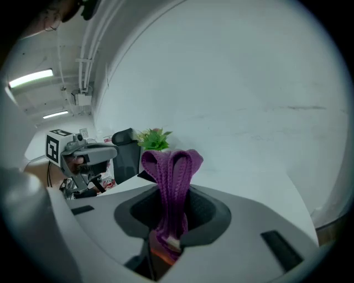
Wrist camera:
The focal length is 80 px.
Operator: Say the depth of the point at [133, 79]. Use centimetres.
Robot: 67.5 centimetres or so.
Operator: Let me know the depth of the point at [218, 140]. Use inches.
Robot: 16.0 inches.
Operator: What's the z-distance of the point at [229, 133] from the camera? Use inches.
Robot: Around 14.4 inches.
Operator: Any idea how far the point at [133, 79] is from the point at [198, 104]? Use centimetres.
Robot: Close to 75.3 centimetres.
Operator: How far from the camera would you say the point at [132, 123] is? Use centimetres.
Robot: Estimated at 85.7 centimetres.
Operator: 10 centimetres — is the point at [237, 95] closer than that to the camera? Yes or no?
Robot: no
